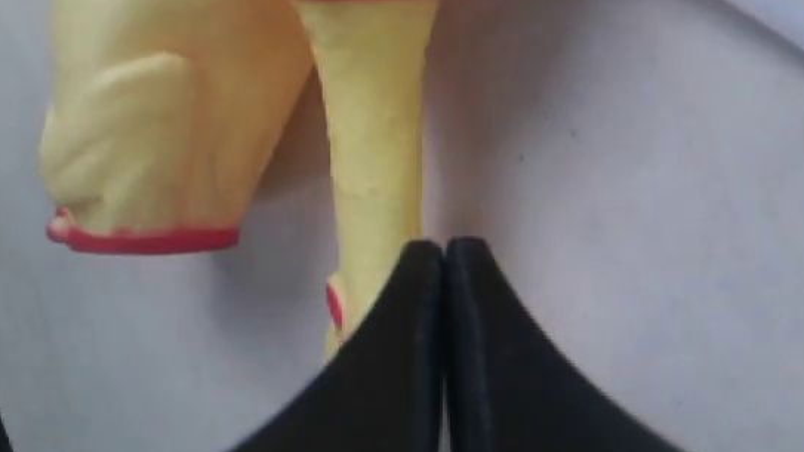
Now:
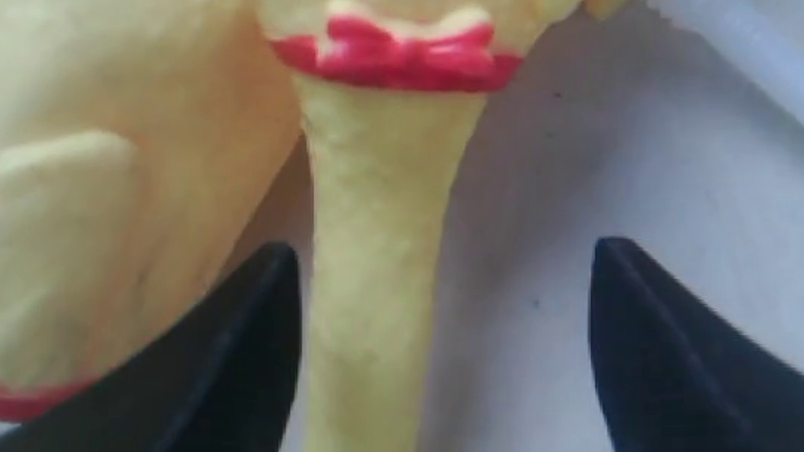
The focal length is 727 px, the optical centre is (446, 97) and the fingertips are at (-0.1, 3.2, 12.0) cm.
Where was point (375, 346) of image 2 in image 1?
[377, 185]
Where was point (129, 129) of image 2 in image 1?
[185, 50]
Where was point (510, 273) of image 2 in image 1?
[499, 137]
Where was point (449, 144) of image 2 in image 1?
[407, 36]
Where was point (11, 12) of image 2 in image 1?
out of view
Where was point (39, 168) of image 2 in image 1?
[124, 82]
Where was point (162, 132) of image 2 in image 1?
[209, 50]
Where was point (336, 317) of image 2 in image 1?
[347, 169]
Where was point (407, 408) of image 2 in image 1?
[406, 225]
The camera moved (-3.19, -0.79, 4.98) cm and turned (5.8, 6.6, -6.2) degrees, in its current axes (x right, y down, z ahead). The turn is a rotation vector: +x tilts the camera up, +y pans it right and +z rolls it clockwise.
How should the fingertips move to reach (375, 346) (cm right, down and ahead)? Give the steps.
Same point in image 1: (377, 185)
Lens distortion: small
With the camera's turn undone = (377, 185) rotated by (-5.8, -6.6, 6.2) degrees = (276, 250)
Shift in x = 276 − 375 = -99 px
Pixels from centre = 276 − 446 = -170 px
Depth = (focal length × move right − pixels from centre × move ahead) / shift = (727 × (-3.19) − (-170) × 4.98) / (-99) = (-2319.13 − (-846.6)) / (-99) = -1472.53 / (-99) = 14.9 cm
Right of the camera = (x − centre x) × depth / focal length = (375 − 446) × 14.9 / 727 = -1.5 cm
Down from the camera = (y − centre y) × depth / focal length = (346 − 97) × 14.9 / 727 = 5.1 cm
Offset = (right, down, depth) − fingertips = (-1.5, 5.1, 14.9) − (-0.1, 3.2, 12.0) = (-1.4, 1.9, 2.9) cm
If I closed now, would that point be between the fingertips? no
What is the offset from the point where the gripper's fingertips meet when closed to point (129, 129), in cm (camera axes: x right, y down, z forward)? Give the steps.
Same point in image 1: (185, 50)
Lens distortion: small
With the camera's turn undone = (185, 50) rotated by (-5.8, -6.6, 6.2) degrees = (90, 89)
Shift in y = 89 − 129 = -40 px
Pixels from centre = 89 − 97 = -8 px
Depth = (focal length × move down − pixels from centre × move ahead) / shift = (727 × (-0.79) − (-8) × 4.98) / (-40) = (-574.33 − (-39.84)) / (-40) = -534.49 / (-40) = 13.4 cm
Right of the camera = (x − centre x) × depth / focal length = (129 − 446) × 13.4 / 727 = -5.8 cm
Down from the camera = (y − centre y) × depth / focal length = (129 − 97) × 13.4 / 727 = 0.6 cm
Offset = (right, down, depth) − fingertips = (-5.8, 0.6, 13.4) − (-0.1, 3.2, 12.0) = (-5.7, -2.6, 1.4) cm
If I closed now, would that point be between the fingertips? no
